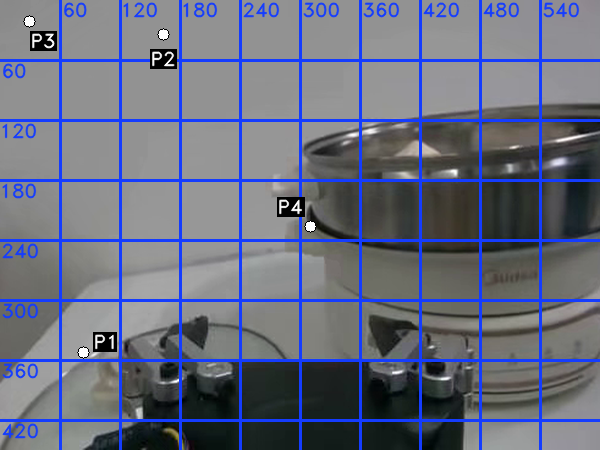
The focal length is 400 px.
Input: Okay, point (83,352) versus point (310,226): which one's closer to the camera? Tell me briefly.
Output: That would be point (310,226).
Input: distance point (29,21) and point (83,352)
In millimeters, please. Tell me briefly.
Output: Close to 518 mm.
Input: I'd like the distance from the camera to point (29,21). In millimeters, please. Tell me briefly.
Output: The depth is 598 mm.
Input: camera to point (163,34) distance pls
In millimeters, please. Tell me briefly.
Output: That's 625 mm.
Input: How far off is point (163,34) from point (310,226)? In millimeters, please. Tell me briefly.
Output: roughly 438 mm
